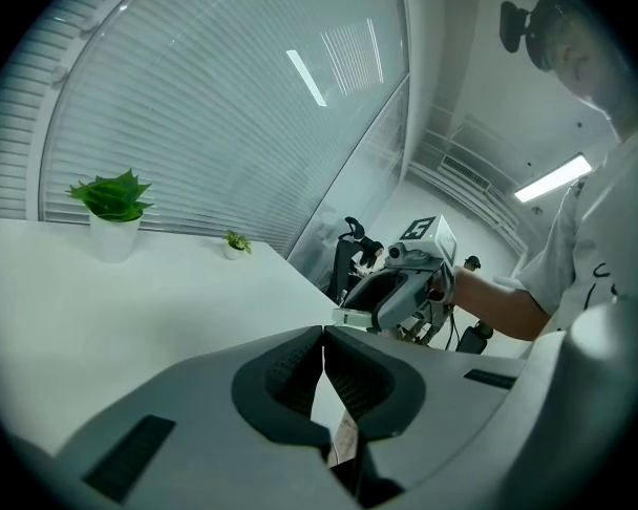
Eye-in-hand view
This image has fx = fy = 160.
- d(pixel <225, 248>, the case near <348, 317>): 43.0 cm
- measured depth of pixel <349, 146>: 82.7 cm
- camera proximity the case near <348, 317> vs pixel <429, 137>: the case near <348, 317>
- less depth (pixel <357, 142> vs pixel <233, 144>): pixel <233, 144>
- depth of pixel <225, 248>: 44.7 cm
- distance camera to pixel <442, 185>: 225.7 cm
